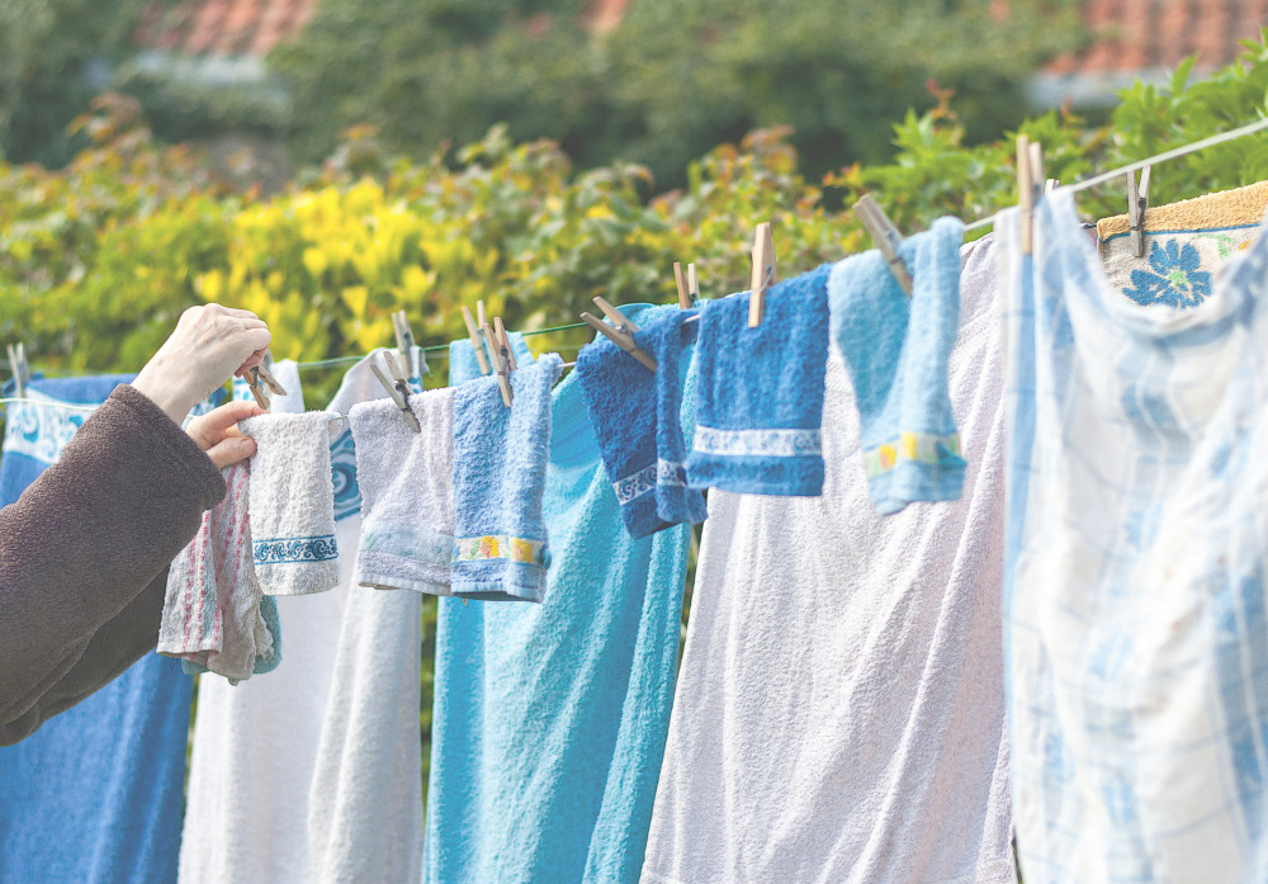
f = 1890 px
Width of the wooden clothespin at (x=761, y=273) greater than 0.029 m?
Options: Yes | No
Answer:
No
